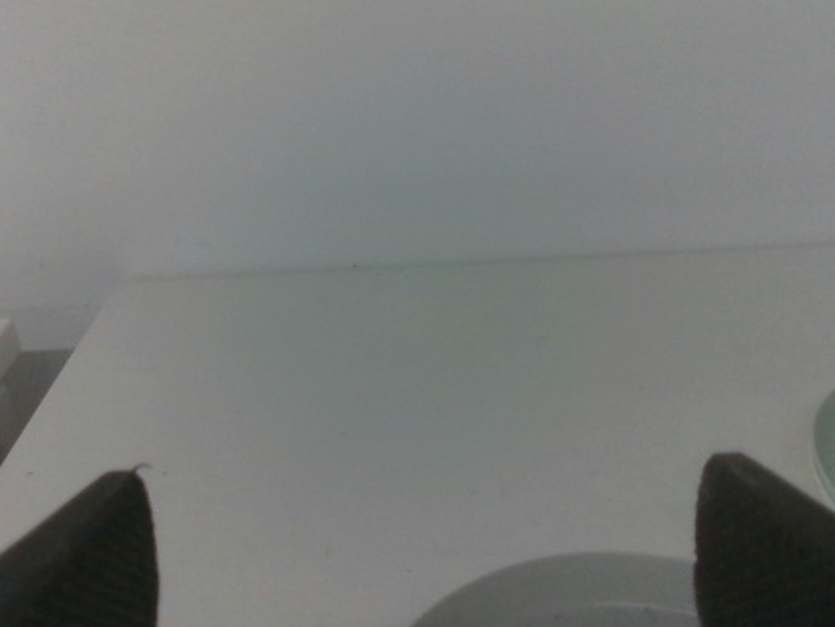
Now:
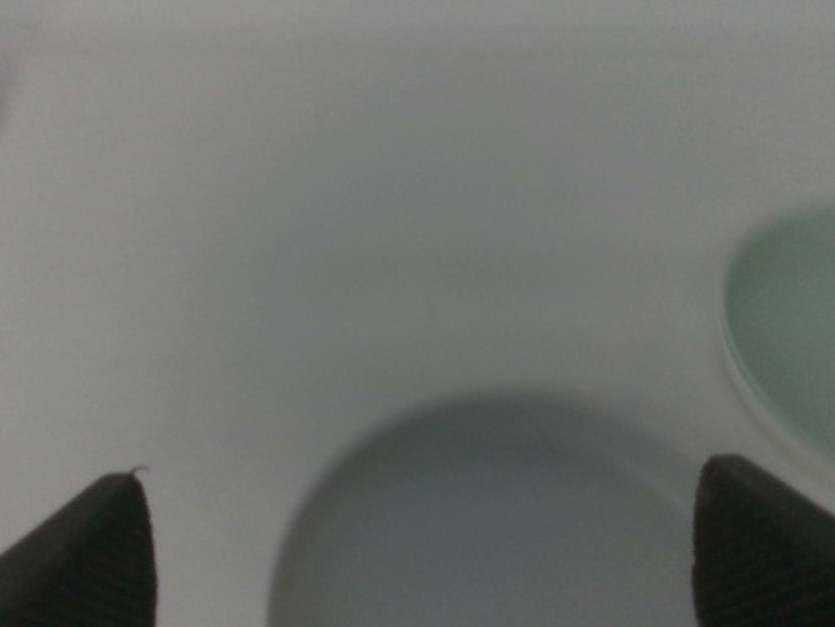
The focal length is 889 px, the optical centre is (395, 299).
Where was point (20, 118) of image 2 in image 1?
[101, 346]
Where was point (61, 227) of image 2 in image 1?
[134, 430]
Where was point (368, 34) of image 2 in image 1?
[426, 257]
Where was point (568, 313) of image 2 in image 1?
[653, 480]
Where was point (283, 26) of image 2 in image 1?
[347, 255]
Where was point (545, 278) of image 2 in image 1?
[623, 449]
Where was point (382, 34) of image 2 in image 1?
[438, 257]
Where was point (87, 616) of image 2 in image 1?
on the gripper
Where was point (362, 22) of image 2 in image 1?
[420, 247]
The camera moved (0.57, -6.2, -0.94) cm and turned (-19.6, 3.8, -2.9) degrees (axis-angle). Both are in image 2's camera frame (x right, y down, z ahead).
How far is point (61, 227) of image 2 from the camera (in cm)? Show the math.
Same point in image 1: (134, 430)
Lens distortion: small
Without the rotation = (134, 430) rotated by (19.6, -3.8, 2.9) degrees = (66, 107)
Disparity in y = 107 - 227 = -120 px
Pixels from centre = 107 - 299 = -192 px
Depth = (focal length · move down - pixels from centre · move ahead) / disparity = (889 · (-6.2) - (-192) · (-0.94)) / (-120) = (-5511.8 - 180.48) / (-120) = -5692.28 / (-120) = 47.4 cm
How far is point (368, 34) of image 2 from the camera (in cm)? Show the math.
Same point in image 1: (426, 257)
Lens distortion: small
Without the rotation = (426, 257) rotated by (19.6, -3.8, 2.9) degrees = (377, -65)
Disparity in y = -65 - 34 = -99 px
Pixels from centre = -65 - 299 = -364 px
Depth = (focal length · move down - pixels from centre · move ahead) / disparity = (889 · (-6.2) - (-364) · (-0.94)) / (-99) = (-5511.8 - 342.16) / (-99) = -5853.96 / (-99) = 59.1 cm
